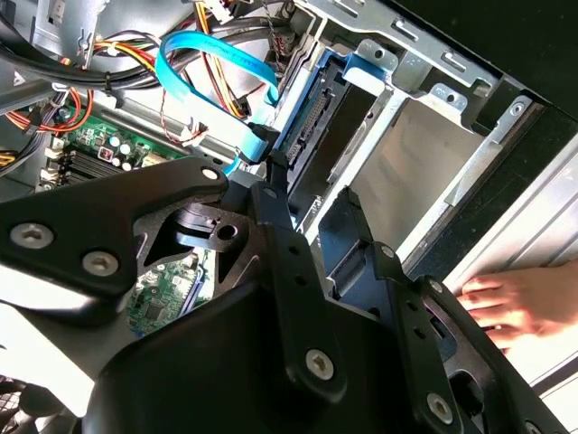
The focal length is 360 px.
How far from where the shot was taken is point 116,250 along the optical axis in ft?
0.230

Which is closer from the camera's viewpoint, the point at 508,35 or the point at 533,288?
the point at 508,35

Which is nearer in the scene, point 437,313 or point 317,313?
point 317,313

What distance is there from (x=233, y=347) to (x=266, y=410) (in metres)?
0.013

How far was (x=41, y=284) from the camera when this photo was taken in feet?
0.197

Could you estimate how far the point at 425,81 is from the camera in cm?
14.5

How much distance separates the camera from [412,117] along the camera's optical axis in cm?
25.8

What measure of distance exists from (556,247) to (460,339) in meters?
0.363

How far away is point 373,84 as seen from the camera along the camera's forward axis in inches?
5.42

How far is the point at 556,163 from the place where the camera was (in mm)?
333

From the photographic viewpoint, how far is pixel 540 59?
0.124 metres

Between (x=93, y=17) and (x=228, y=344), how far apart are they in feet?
0.752

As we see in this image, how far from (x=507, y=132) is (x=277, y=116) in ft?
0.313

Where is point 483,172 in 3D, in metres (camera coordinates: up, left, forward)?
(0.018, -0.082, 0.149)

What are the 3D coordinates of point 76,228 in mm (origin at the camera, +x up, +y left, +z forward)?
(-3, 42, 70)

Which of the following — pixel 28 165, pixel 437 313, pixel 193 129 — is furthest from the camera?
pixel 28 165

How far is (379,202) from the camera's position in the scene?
0.263 meters

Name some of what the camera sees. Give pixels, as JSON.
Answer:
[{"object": "blue flat cable", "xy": [203, 42]}]
